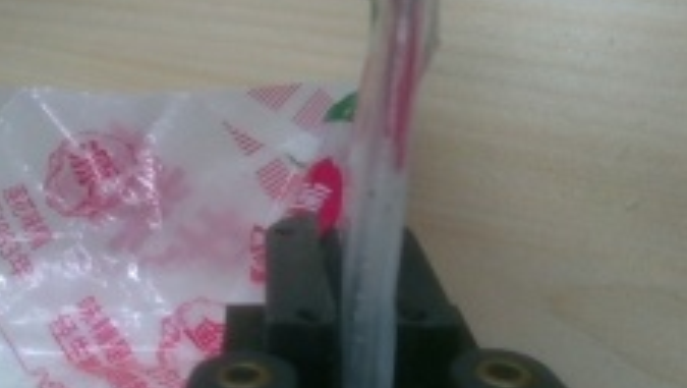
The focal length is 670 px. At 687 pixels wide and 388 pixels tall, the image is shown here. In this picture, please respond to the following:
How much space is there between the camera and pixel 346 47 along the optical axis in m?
0.186

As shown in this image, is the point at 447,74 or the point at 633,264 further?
the point at 447,74

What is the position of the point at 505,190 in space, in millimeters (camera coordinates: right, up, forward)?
(34, 0, 147)

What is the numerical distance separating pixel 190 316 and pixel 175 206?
0.028m

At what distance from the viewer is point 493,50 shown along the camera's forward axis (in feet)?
0.574

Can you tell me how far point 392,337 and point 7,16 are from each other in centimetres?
21.7

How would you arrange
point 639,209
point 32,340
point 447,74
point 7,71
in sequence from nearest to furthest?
point 32,340 → point 639,209 → point 447,74 → point 7,71

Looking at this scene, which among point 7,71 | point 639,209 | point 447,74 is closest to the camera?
point 639,209

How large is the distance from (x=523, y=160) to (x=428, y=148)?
21 mm

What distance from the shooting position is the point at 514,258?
0.137 m

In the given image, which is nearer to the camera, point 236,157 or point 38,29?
point 236,157

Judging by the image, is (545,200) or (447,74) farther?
(447,74)

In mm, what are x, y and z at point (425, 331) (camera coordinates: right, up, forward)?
(9, -16, 77)

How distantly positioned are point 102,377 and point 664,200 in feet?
0.371

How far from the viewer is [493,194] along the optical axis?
0.147 metres

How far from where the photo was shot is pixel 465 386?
6.9 cm

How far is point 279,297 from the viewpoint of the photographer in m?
0.080

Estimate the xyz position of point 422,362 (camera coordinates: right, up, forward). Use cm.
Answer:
(0.9, -1.9, 7.7)

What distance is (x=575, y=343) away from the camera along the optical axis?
125 millimetres

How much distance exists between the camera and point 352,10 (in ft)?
0.642

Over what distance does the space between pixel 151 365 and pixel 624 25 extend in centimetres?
13.8

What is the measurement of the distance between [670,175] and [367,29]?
0.284 ft

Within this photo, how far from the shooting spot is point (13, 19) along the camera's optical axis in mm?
229
